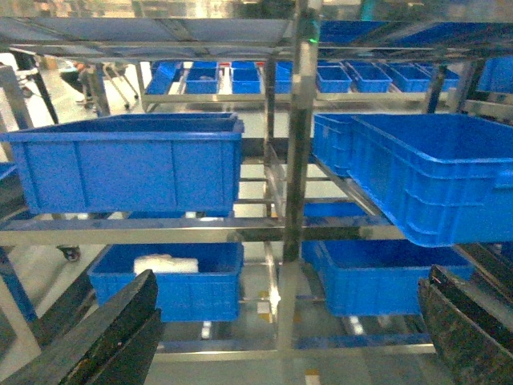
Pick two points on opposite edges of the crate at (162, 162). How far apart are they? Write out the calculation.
Physical size ≈ 45.3 cm
Endpoints: (18, 164), (241, 161)
Apparent size = √((241 − 18)² + (164 − 161)²) = 223 px
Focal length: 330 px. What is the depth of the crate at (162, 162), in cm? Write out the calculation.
Depth = focal length × physical size / apparent size = 330 × 45.3 / 223 = 67.0 cm
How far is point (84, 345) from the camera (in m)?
0.068
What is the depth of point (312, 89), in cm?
55.1
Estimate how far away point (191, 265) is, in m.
0.935
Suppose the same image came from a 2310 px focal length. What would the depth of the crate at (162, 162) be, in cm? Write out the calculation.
Depth = focal length × physical size / apparent size = 2310 × 45.3 / 223 = 469.3 cm
